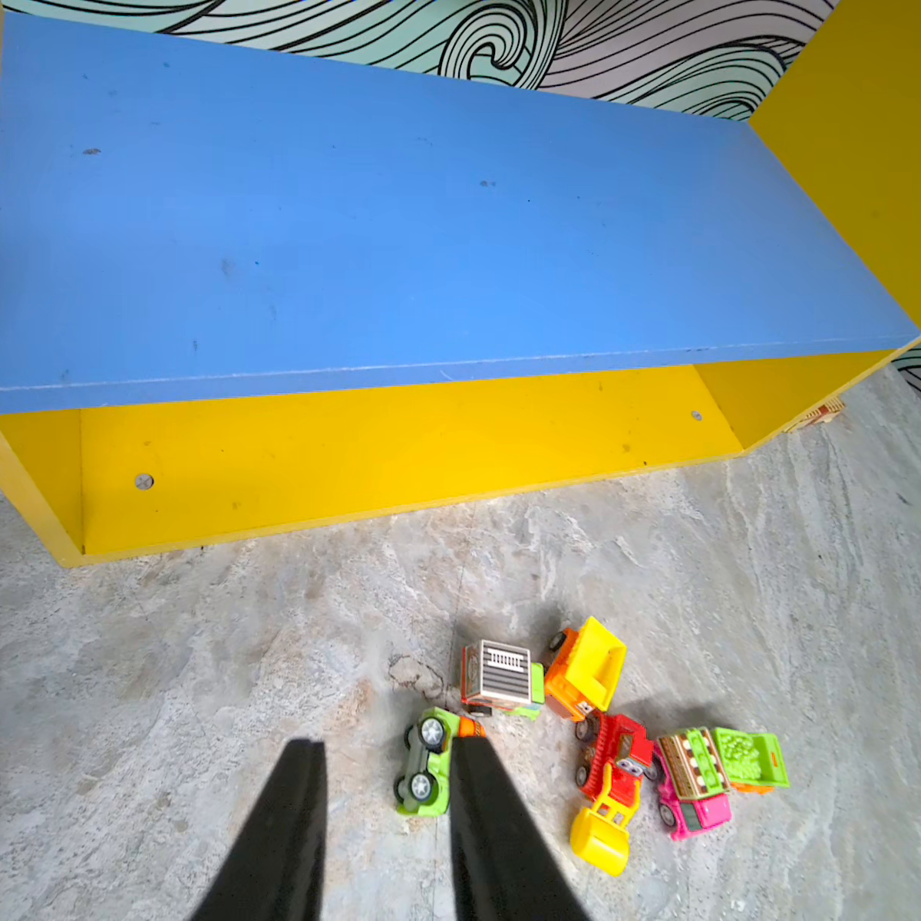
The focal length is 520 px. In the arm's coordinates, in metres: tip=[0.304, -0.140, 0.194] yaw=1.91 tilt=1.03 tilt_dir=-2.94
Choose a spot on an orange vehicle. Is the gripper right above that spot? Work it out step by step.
Orange vehicle: at (583, 676)
Spot straight below the gripper: (297, 790)
Gap right in the image ≈ 0.147 m
Gap up in the image ≈ 0.050 m
Image right, in the arm's axes = (cos(yaw), sin(yaw)) = (cos(1.91), sin(1.91)) = (-0.333, 0.943)
Image up, in the arm's axes = (-sin(yaw), cos(yaw)) = (-0.943, -0.333)
Move = gap right · image right + gap up · image up = 0.147 · (-0.333, 0.943) + 0.050 · (-0.943, -0.333) = (-0.096, 0.122) m
Goal = tip + move = (0.304, -0.140) + (-0.096, 0.122) = (0.208, -0.018) m
Length of the move = √((-0.096)² + 0.122²) = 0.155 m
Lined up (within 0.02 m)? 0.155 ≥ 0.02, so no
